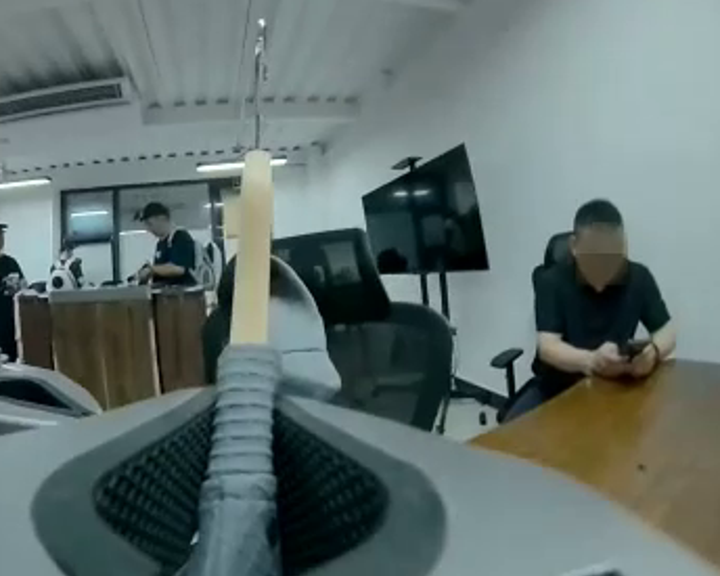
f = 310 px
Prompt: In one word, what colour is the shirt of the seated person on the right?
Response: Black

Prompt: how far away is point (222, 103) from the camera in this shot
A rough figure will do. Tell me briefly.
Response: Along the camera's viewing axis, point (222, 103) is 2.6 metres out.

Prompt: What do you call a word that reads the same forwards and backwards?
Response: A palindrome

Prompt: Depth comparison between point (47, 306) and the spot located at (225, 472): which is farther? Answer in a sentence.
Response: Out of point (47, 306) and the spot located at (225, 472), the one further from the camera is point (47, 306).

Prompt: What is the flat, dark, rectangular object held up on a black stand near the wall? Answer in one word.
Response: Television

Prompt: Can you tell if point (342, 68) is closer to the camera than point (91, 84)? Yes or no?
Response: no

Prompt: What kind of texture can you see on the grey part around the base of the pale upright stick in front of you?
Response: It has a series of raised rings running along it, so it looks ribbed.

